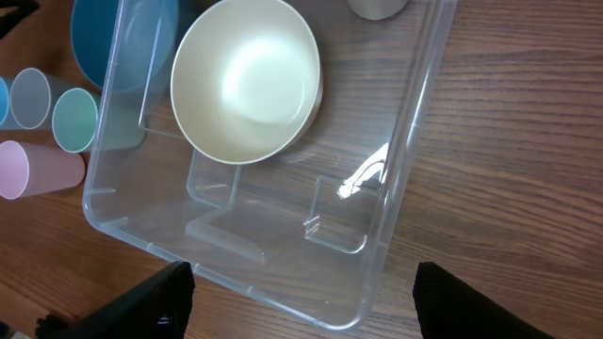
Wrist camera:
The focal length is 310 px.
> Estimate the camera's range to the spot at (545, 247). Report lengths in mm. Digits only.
285
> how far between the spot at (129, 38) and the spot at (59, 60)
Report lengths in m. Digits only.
0.312
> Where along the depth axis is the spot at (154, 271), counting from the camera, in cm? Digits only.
43.4
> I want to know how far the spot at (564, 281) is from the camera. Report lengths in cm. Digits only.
28.0
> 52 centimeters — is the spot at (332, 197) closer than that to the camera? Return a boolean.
true
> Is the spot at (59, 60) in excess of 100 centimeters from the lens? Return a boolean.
false
